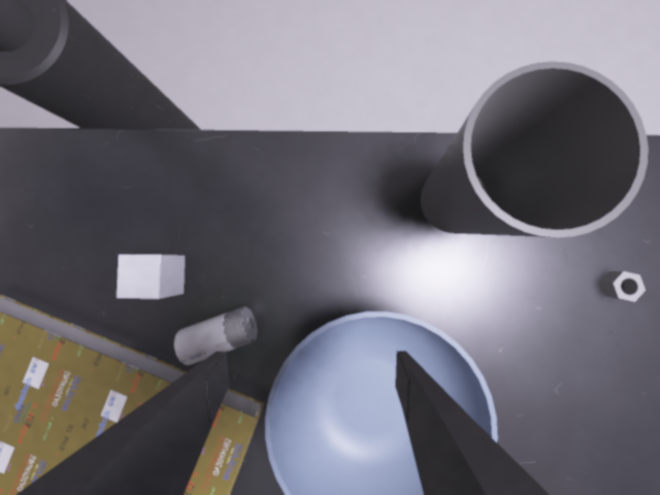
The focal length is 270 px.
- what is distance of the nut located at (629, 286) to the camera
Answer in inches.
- ~7.7 inches.
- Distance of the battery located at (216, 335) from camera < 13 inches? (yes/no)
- Yes.
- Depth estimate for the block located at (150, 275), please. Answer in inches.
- ~7.2 inches.
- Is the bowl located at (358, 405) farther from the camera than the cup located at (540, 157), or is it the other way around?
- The bowl.
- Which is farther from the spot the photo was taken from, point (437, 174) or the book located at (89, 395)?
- The book located at (89, 395).
